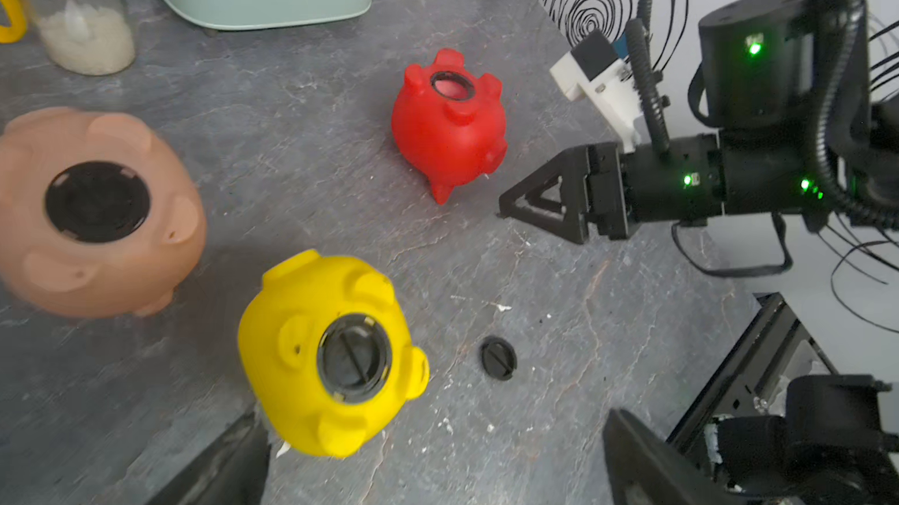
1. Robot, how far forward along the tool axis is the pink piggy bank at pixel x=81, y=210 from your fingertips in inches? Just the number.
4.7
2. How far do I need to slide sideways to line up with the yellow piggy bank at pixel x=326, y=355 in inches? Just the number. Use signs: + is right.
-2.4
3. how far is the yellow piggy bank at pixel x=326, y=355 in front of gripper along the direction its pointing
Answer in inches. Just the number.
3.8
